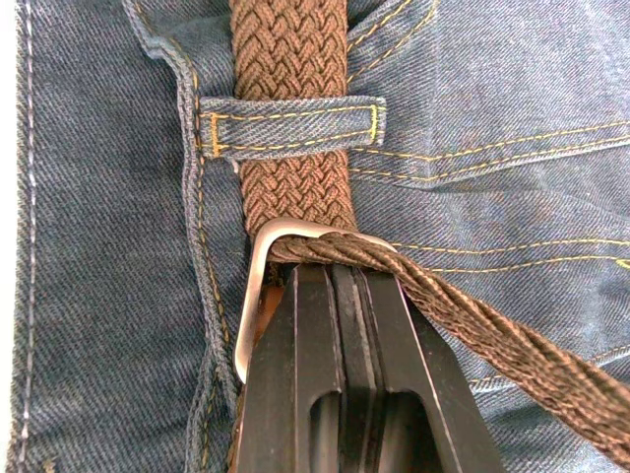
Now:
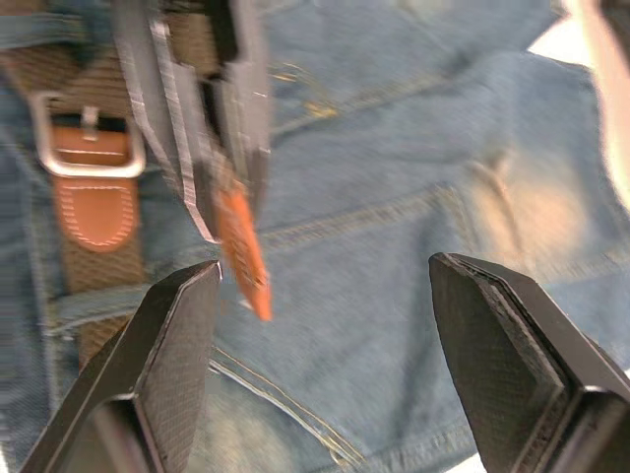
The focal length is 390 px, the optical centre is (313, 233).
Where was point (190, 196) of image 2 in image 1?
moved
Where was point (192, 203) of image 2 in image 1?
moved
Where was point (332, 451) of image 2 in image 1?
out of view
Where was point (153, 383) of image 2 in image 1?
on the gripper
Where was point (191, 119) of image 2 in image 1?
moved
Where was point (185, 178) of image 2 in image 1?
moved
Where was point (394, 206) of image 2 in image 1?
out of view
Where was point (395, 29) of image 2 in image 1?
out of view
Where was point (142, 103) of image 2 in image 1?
moved
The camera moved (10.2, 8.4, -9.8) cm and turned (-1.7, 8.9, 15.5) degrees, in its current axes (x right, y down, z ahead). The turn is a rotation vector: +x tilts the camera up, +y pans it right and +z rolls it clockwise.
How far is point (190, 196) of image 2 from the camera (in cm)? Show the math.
Same point in image 1: it moved, so can't triangulate
Depth ≈ 10.1 cm
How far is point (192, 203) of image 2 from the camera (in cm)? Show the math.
Same point in image 1: it moved, so can't triangulate
Depth ≈ 10.2 cm
